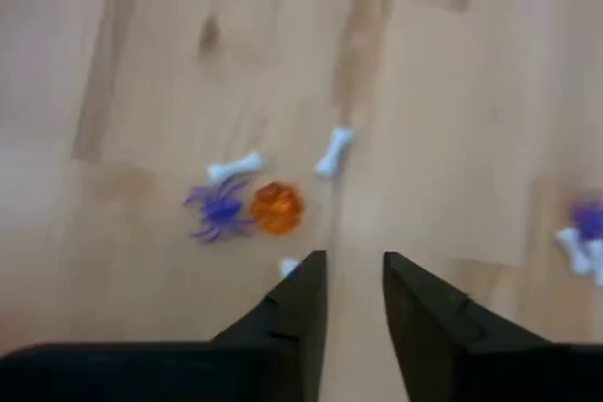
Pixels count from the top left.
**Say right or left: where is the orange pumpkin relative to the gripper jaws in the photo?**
left

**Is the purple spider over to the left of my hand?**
Yes.

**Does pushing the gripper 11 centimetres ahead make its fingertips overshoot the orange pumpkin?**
Yes.

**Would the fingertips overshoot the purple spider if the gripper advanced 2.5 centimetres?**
No.

